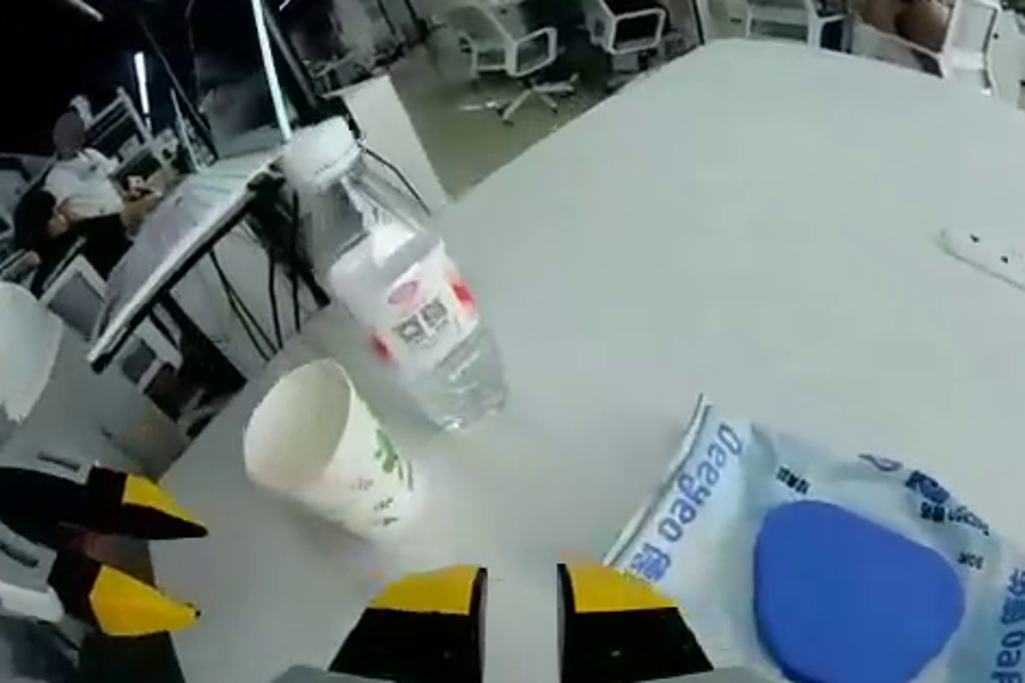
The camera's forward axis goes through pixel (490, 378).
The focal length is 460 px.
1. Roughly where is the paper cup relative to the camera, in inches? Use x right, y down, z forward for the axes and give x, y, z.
(-3.8, 1.7, 8.3)
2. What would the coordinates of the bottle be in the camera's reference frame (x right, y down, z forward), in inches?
(-2.0, -1.6, 6.8)
